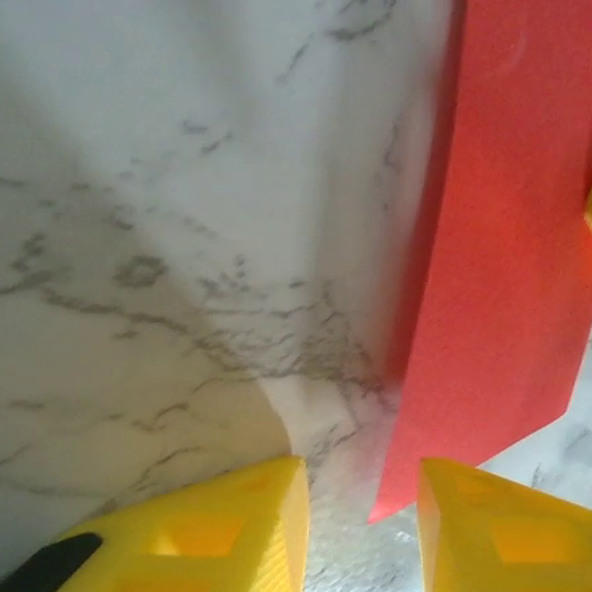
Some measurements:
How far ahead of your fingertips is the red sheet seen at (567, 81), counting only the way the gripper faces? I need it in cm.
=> 4.8 cm
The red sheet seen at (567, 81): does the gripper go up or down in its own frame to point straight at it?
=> up
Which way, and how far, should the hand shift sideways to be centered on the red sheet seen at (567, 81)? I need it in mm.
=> 41 mm to the right
